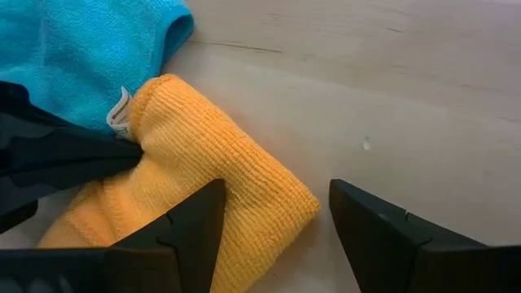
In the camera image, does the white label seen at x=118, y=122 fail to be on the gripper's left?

No

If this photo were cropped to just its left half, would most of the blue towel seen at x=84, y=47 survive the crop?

Yes

